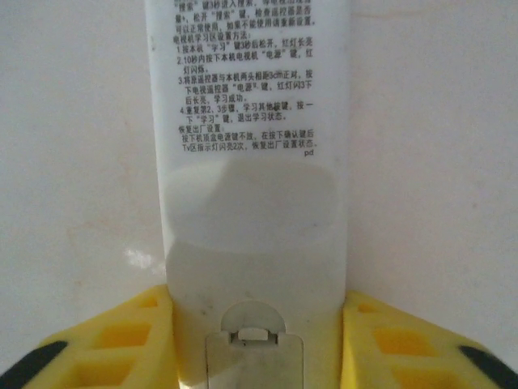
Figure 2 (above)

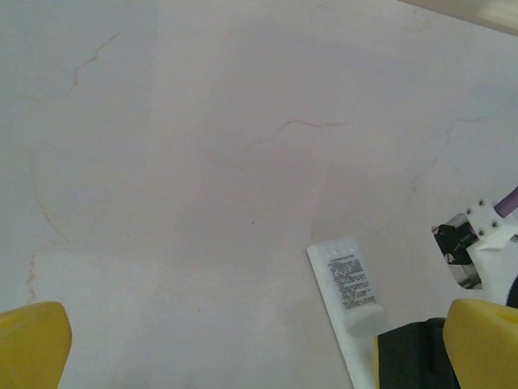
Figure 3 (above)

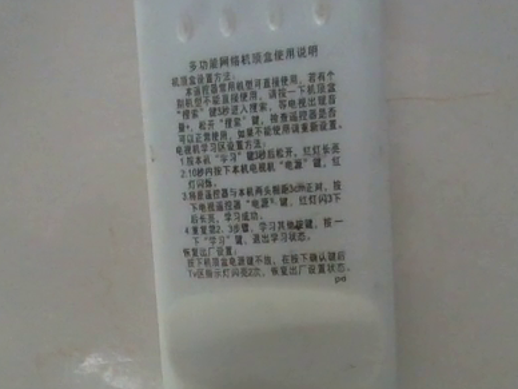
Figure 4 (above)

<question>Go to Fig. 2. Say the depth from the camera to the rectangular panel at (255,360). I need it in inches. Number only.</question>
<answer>3.2</answer>
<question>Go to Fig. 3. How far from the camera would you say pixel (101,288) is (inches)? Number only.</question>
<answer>10.9</answer>
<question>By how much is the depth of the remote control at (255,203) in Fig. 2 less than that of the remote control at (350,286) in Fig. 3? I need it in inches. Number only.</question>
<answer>9.6</answer>
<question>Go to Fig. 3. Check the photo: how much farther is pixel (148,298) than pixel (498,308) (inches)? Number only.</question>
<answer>7.8</answer>
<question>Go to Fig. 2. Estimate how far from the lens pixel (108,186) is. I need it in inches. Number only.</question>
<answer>3.7</answer>
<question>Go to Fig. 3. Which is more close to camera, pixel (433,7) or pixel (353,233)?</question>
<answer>pixel (353,233)</answer>
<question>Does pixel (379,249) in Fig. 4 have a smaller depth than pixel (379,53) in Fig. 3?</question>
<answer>yes</answer>
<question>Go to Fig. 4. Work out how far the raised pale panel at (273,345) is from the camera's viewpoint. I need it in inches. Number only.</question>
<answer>4.0</answer>
